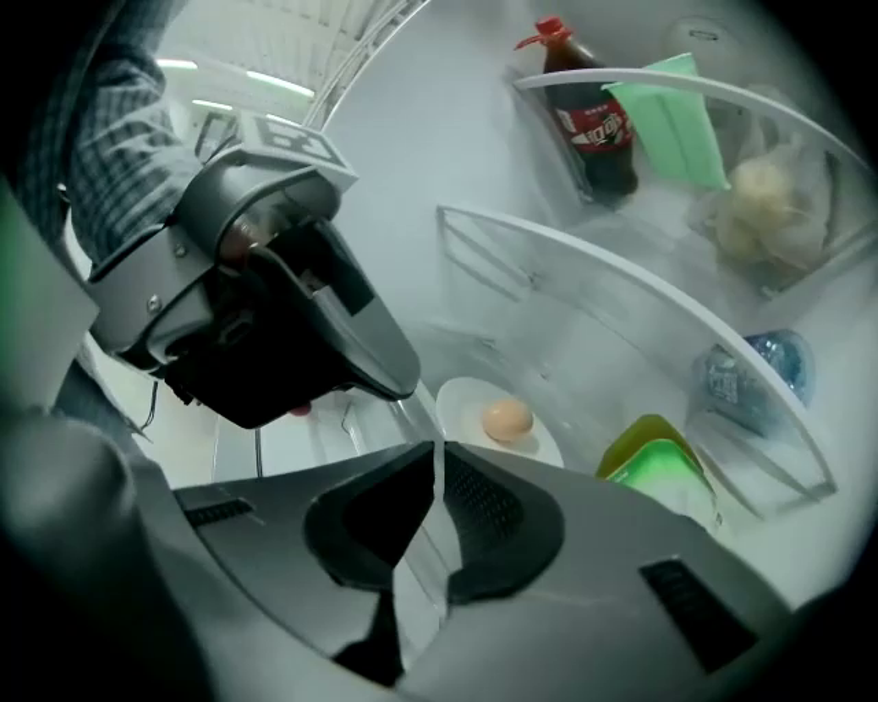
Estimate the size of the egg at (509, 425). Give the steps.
Actual size: about 4.3 cm
Edge pixels: (498, 401), (517, 440)
Apparent size = sqrt((517 - 498)^2 + (440 - 401)^2) = 43 px
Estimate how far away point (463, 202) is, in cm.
23.0
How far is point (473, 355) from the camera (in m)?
0.39
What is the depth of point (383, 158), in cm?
15.8
